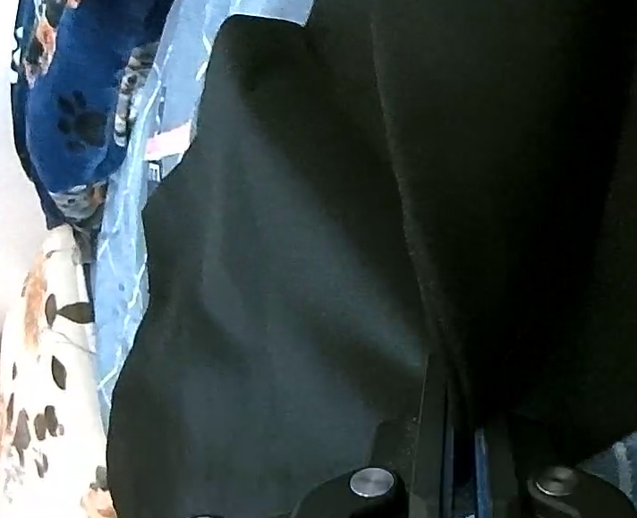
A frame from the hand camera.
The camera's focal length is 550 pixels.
Input: Estimate how far from the lens the surface at [529, 137] is. Roughly is fine.
Output: around 9 cm
Input: For this image, determine the depth of the surface at [24, 15]. Roughly is fine.
Output: around 56 cm
Input: What's the range from the camera to the surface at [364, 225]? Roughly is fine.
Output: around 15 cm
Input: Is the separation between the surface at [17, 244] and the camera under 62 cm? (yes/no)
Output: no
Input: Please tell me whether the surface at [474, 189] or the surface at [82, 335] is farther from the camera.
Output: the surface at [82, 335]
